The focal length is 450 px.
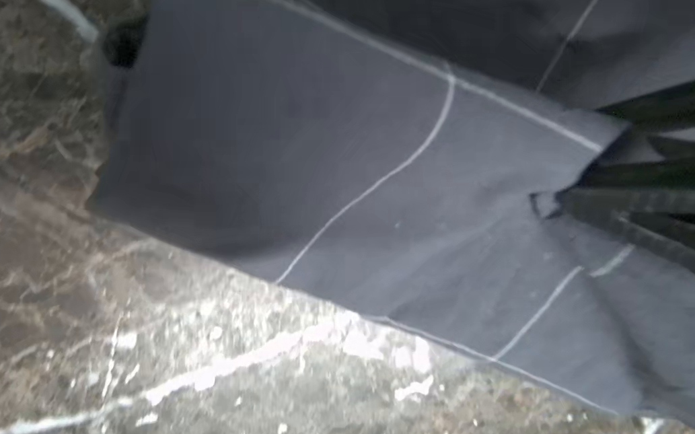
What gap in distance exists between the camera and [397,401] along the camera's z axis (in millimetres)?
207

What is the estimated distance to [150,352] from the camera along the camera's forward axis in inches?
6.45

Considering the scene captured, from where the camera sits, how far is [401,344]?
200 millimetres

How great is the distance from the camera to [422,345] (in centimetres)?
20.3

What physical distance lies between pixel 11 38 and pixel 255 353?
0.437 feet

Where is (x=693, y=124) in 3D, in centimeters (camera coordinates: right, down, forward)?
(8.0, -2.0, 12.4)

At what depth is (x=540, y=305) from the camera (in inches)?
6.77

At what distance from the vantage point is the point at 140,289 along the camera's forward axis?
15.7cm

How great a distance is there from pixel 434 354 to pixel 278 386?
70mm

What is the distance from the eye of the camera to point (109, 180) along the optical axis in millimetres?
132

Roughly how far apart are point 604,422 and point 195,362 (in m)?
0.210

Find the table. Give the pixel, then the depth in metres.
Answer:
(264, 342), 0.179 metres

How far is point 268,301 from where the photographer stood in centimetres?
17.5

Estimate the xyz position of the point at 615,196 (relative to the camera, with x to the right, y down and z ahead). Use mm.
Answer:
(65, -4, 125)

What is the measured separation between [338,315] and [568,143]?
0.326 feet

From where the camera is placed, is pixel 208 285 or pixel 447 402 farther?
pixel 447 402

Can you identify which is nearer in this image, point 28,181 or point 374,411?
point 28,181

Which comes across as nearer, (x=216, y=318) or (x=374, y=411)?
(x=216, y=318)
